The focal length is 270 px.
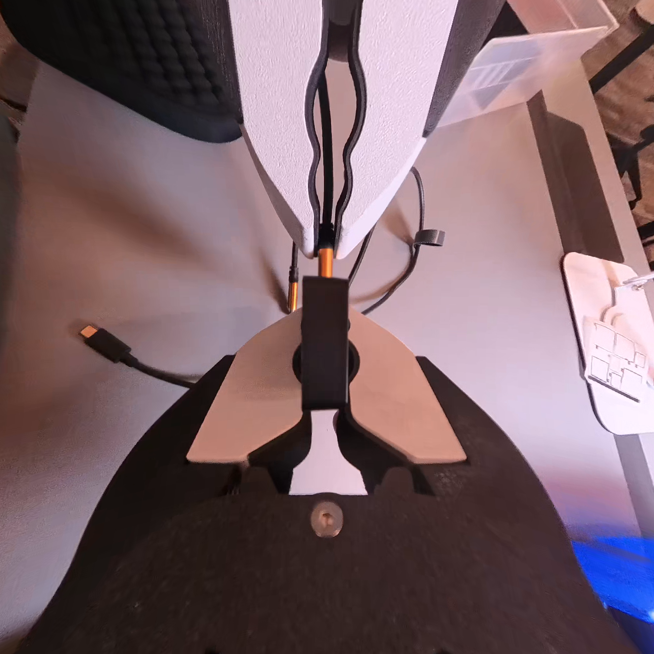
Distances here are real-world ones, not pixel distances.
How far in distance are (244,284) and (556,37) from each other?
398mm

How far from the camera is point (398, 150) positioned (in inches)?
3.74

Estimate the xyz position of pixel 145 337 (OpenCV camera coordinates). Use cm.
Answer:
(-12.3, 0.7, 18.6)

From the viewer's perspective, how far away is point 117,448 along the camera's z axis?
167mm

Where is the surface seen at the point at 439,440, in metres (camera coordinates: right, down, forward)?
(0.028, 0.028, 0.067)

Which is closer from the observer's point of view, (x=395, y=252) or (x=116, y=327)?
(x=116, y=327)

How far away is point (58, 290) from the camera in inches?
6.93

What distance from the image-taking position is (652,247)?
1.990 metres

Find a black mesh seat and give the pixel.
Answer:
(124, 53)

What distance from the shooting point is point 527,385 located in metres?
0.288

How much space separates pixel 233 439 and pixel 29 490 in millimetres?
174

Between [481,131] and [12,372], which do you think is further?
[481,131]

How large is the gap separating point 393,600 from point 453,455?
32mm

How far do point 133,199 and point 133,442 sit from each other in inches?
6.78

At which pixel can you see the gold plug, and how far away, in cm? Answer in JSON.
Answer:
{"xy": [325, 267], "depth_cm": 12.1}

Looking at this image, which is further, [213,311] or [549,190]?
[549,190]

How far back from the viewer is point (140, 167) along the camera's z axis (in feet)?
0.693

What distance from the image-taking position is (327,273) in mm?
121

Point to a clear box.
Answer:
[513, 71]

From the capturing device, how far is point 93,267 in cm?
18.6

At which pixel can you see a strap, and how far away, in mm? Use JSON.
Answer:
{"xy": [428, 237], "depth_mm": 263}
